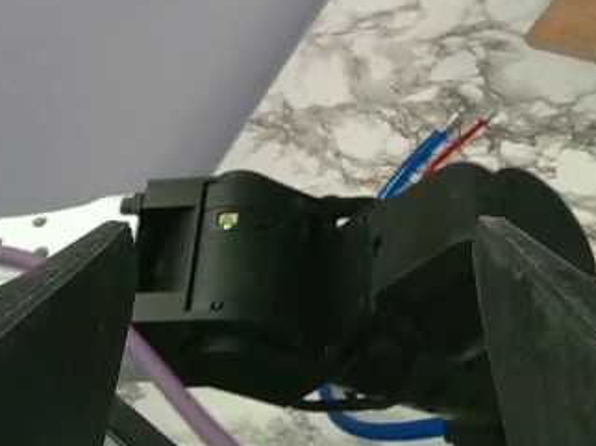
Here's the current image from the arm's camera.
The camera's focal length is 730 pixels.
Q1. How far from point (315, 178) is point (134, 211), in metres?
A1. 0.494

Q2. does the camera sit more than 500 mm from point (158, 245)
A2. No.

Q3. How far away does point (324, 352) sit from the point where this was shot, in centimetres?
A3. 28.7

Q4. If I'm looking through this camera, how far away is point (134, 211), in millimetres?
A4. 295

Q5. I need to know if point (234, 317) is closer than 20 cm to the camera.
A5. No.

